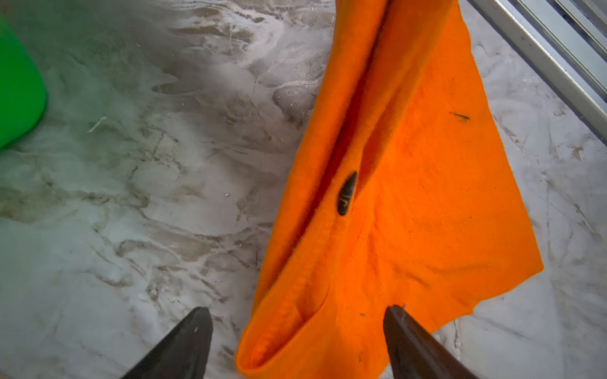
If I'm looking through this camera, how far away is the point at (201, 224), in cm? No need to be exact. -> 15 cm
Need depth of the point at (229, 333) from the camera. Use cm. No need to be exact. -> 15 cm
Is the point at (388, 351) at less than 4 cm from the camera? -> no
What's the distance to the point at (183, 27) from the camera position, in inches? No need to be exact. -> 7 in
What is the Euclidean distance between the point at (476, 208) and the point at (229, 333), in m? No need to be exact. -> 0.20 m
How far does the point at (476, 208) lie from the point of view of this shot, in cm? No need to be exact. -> 16 cm
